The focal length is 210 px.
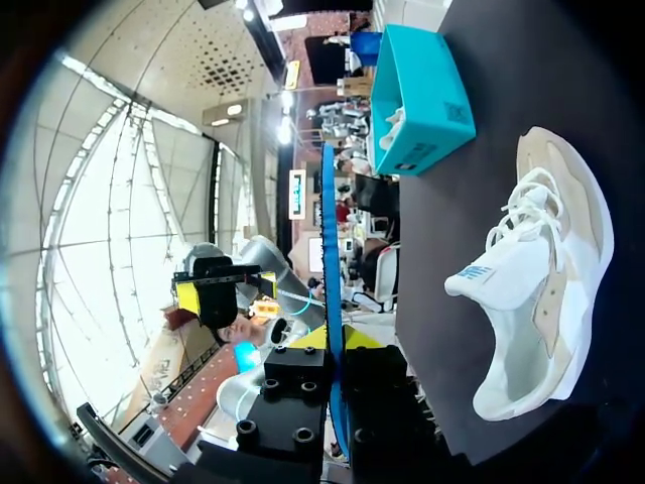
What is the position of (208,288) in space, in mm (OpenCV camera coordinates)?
(-183, 58, 259)

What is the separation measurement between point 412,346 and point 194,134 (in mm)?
6912

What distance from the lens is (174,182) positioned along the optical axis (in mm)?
4126

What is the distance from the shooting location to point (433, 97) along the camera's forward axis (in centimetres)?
27.3

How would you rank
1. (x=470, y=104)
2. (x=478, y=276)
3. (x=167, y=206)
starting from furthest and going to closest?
1. (x=167, y=206)
2. (x=470, y=104)
3. (x=478, y=276)

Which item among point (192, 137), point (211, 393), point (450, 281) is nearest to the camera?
point (450, 281)

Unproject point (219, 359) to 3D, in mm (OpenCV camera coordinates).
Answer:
(-2313, 2196, 3300)

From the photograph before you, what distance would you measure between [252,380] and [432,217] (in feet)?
2.094

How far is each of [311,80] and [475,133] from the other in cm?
656.8

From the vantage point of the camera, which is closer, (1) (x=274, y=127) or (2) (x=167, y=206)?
(2) (x=167, y=206)

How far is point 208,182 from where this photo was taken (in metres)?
5.422

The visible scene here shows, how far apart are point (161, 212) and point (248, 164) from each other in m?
3.127

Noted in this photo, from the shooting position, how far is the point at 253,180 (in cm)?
624.3

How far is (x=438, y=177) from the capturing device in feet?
1.549

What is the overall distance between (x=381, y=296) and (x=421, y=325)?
3.015 feet

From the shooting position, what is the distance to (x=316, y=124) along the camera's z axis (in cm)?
573.1

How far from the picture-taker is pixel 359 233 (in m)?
2.998

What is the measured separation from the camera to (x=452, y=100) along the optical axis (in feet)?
0.891

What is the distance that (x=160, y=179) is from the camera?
3.639 metres

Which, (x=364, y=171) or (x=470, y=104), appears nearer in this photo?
(x=470, y=104)

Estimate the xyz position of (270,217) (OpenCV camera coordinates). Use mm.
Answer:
(-2312, -1077, 7147)

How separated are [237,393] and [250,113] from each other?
22.815ft
